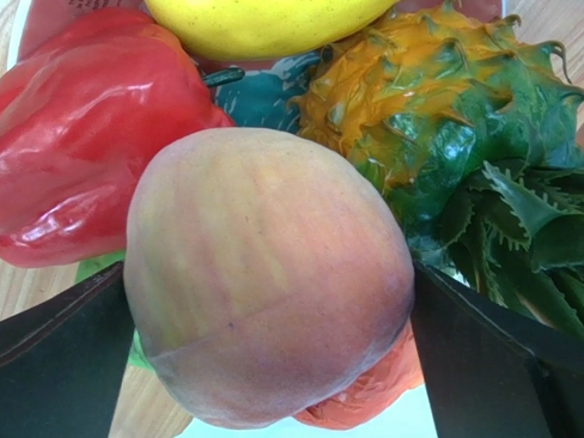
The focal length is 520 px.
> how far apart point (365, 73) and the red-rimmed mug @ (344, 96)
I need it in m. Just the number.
not found
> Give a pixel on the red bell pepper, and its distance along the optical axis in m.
(71, 132), 0.139 metres
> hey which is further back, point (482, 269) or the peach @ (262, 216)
point (482, 269)
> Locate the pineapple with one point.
(418, 108)
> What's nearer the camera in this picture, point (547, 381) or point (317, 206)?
point (547, 381)
